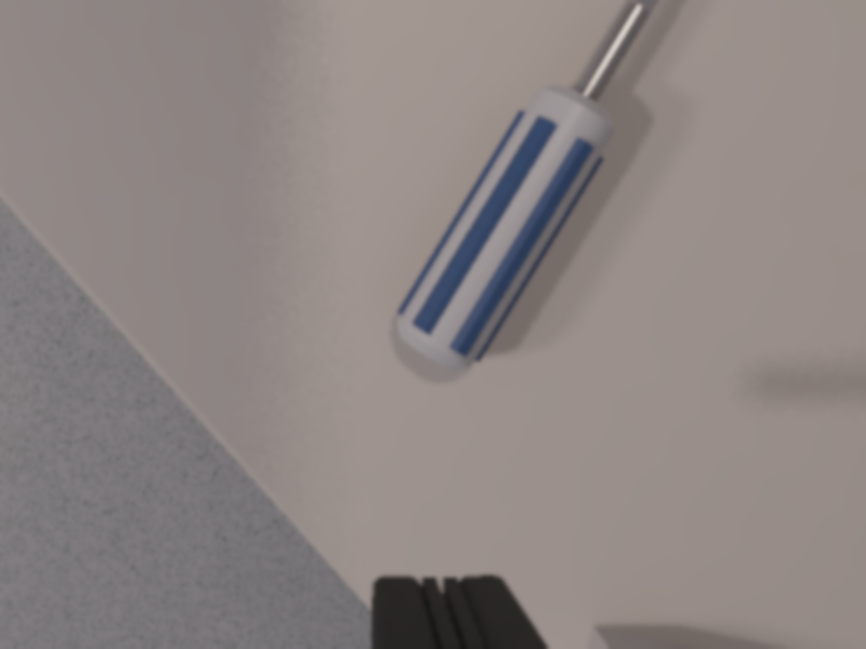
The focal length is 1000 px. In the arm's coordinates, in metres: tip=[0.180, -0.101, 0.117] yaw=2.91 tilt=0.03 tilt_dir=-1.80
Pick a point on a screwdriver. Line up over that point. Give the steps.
Screwdriver: at (519, 204)
Where the gripper would land: (371, 406)
Offset right in the image ~ 0.034 m
Offset up in the image ~ 0.056 m
Image right, in the arm's axes = (cos(yaw), sin(yaw)) = (cos(2.91), sin(2.91)) = (-0.973, 0.230)
Image up, in the arm's axes = (-sin(yaw), cos(yaw)) = (-0.230, -0.973)
Move = offset right * image right + offset up * image up = 0.034 * (-0.973, 0.230) + 0.056 * (-0.230, -0.973) = (-0.046, -0.047) m
Target = tip + move = (0.180, -0.101) + (-0.046, -0.047) = (0.134, -0.148) m
Length of the move = sqrt((-0.046)**2 + (-0.047)**2) = 0.066 m
Lined up before the move (within 0.02 m)? 0.066 >= 0.02, so no
